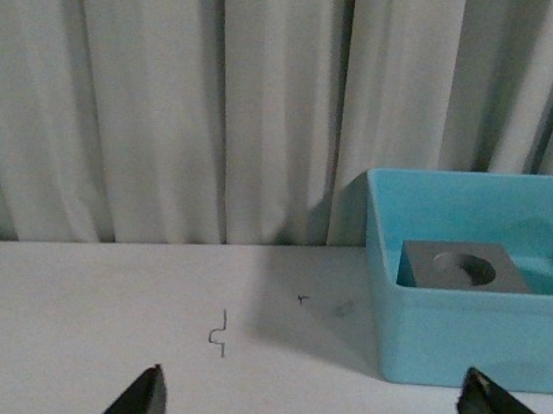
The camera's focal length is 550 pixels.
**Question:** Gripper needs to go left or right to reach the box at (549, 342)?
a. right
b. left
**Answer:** a

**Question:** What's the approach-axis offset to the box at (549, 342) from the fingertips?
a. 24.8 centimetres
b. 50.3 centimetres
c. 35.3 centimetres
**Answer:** a

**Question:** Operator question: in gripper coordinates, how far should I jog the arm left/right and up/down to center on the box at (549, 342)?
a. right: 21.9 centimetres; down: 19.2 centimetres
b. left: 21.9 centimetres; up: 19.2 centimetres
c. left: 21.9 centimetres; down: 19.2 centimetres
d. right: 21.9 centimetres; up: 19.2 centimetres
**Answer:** a

